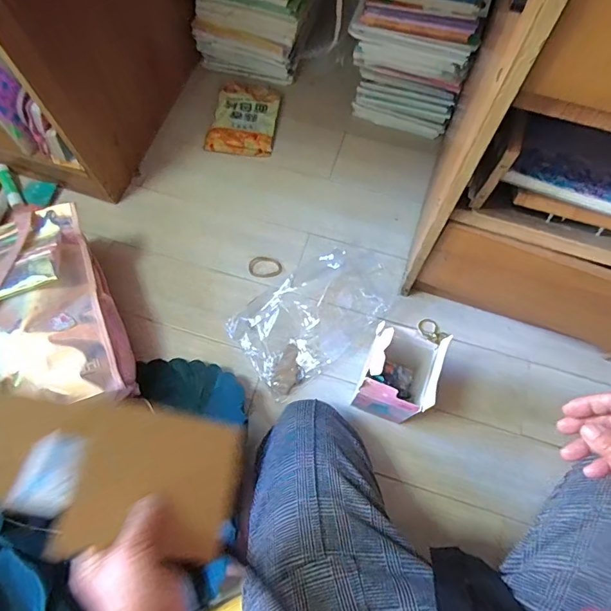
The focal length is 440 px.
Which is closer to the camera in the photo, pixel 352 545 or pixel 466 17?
pixel 352 545

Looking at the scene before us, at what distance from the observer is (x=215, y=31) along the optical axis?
93.1 cm

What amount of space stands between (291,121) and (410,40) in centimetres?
30.9

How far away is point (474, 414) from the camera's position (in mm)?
755

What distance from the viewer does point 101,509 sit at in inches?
14.57

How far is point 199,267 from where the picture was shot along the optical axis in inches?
33.62

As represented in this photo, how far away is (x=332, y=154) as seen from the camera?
3.059 ft

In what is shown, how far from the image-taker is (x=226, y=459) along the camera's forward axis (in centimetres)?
46.2

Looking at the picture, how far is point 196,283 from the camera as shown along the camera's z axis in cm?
83.9

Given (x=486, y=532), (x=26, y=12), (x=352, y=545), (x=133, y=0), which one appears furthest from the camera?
(x=133, y=0)

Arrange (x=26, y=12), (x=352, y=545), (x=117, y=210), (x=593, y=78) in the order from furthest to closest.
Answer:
(x=117, y=210) > (x=26, y=12) > (x=352, y=545) > (x=593, y=78)

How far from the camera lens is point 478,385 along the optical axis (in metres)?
0.775

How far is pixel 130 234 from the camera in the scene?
87.4 centimetres

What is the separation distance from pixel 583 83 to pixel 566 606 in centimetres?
46.0

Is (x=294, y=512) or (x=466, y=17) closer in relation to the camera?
(x=294, y=512)

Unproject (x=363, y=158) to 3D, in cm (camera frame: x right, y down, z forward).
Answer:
(12.2, -30.9, 93.0)

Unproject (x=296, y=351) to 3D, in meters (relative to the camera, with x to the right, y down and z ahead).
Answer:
(-0.017, 0.081, 0.783)

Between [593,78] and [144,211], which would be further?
[144,211]

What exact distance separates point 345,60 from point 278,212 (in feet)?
1.324

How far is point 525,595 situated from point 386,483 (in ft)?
0.981

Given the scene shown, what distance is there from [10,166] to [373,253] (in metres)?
0.778

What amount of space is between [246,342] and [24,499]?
1.500ft

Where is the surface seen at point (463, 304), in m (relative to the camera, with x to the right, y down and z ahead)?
(0.293, -0.002, 0.822)
